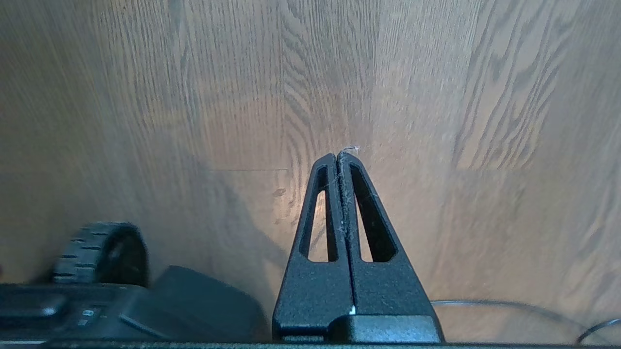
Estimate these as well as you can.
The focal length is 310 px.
How distant is the point at column 439, row 301 from the point at column 199, row 309? Use centimetres. -> Approx. 40.3 centimetres
Which one is deeper in the image, the point at column 166, row 267 or the point at column 44, row 332? -> The point at column 166, row 267
Which of the point at column 28, row 306 and the point at column 220, row 303 is the camera farther from? -> The point at column 220, row 303
Who is nearer to the camera, the point at column 53, row 300 or the point at column 439, row 301? -> The point at column 53, row 300
